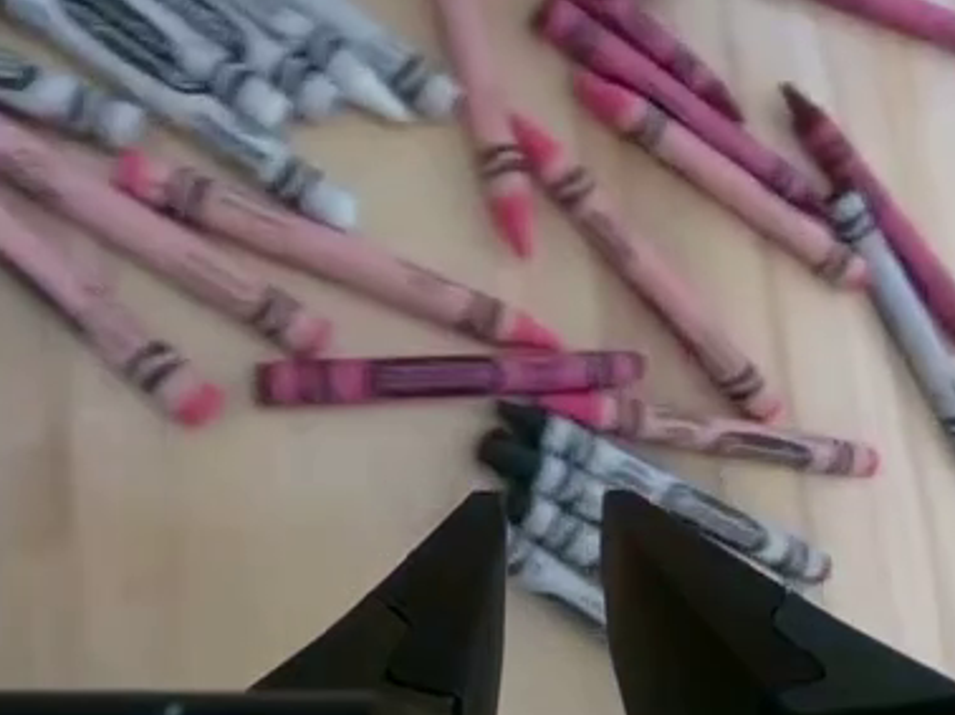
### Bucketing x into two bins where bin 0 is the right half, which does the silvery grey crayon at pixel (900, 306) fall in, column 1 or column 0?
column 0

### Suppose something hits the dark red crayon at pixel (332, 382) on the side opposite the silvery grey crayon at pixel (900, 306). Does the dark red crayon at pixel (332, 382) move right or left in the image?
right

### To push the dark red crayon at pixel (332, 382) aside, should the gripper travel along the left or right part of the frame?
left

